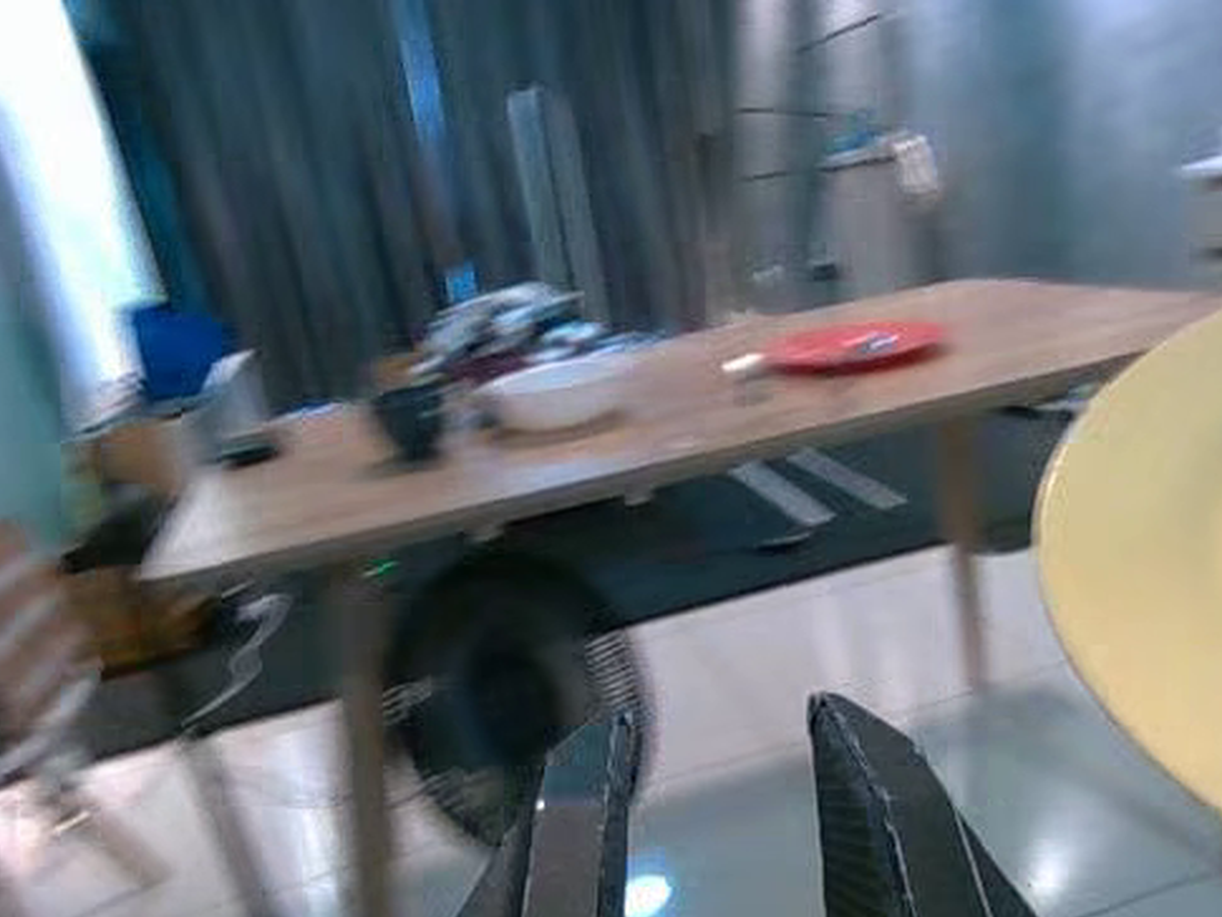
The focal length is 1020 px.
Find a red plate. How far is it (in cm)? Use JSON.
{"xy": [845, 346], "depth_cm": 108.5}
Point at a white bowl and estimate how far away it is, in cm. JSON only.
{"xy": [555, 396], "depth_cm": 94.1}
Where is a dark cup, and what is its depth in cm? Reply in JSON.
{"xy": [409, 414], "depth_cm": 93.3}
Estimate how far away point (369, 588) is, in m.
0.85
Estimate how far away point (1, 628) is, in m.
1.30
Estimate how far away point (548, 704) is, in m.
1.01
